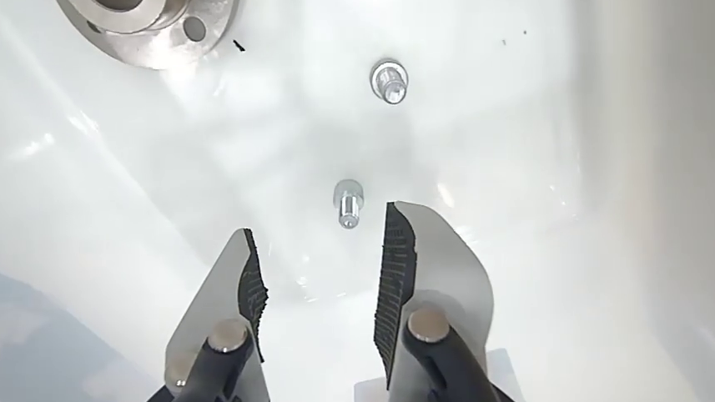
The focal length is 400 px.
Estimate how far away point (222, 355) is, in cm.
8.4
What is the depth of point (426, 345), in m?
0.083
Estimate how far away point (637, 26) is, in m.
0.126
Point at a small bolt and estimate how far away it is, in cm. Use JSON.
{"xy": [349, 199], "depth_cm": 16.5}
